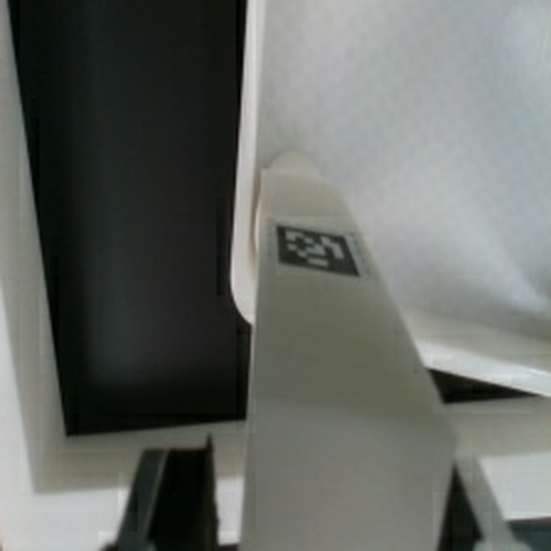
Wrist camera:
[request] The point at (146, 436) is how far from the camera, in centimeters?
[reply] 20.9 cm.
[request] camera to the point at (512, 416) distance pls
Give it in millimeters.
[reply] 201 mm.
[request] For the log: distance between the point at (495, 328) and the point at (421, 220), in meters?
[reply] 0.052 m.
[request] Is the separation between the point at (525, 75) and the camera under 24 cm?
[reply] Yes.
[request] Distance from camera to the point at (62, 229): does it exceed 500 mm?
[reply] No.
